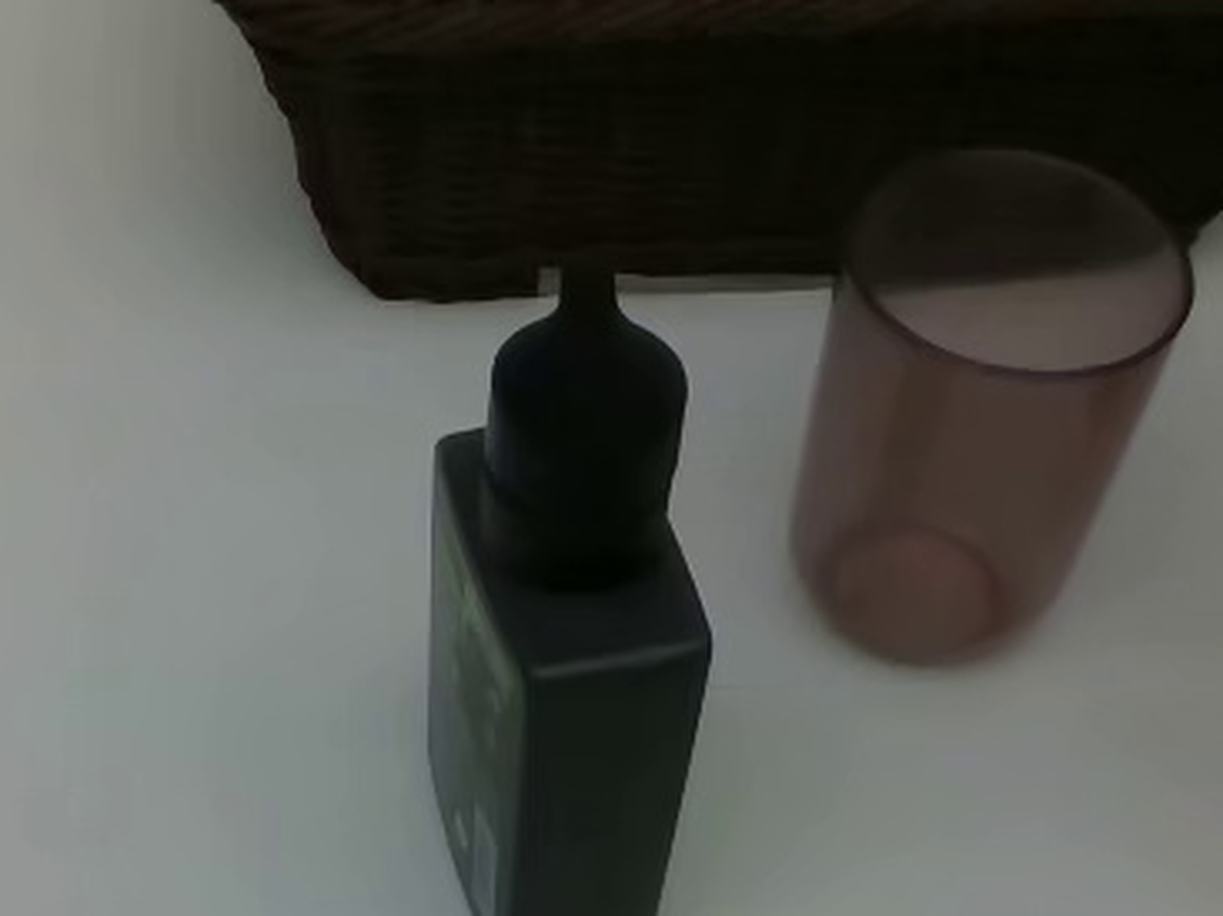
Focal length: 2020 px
Q: If the camera swivels sideways, in which direction, right or left, does the mauve cup at x=1010, y=289 get centred before it is lost?
A: Right.
Q: In an upside-down mirrored copy of this picture, flipped only top to bottom, which half holds the mauve cup at x=1010, y=289: left or right?
A: Right.
